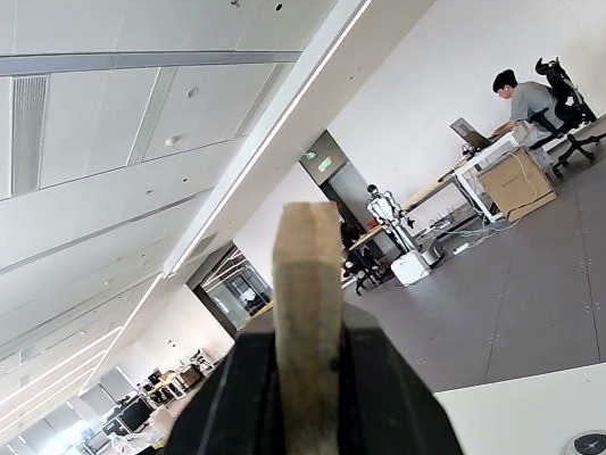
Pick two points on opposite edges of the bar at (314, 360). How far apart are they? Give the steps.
Actual span: about 1.3 cm
Edges: (276, 361), (337, 360)
Span in pixels = sqrt((337 - 276)^2 + (361 - 360)^2) = 61 px
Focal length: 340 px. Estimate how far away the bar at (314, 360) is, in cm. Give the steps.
Depth = focal length * actual span / span in pixels = 340 * 1.3 / 61 = 7.2 cm
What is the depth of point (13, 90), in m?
1.661
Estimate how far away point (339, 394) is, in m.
0.074
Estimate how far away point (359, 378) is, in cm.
6.5
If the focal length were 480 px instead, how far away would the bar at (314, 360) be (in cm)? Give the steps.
Depth = focal length * actual span / span in pixels = 480 * 1.3 / 61 = 10.2 cm
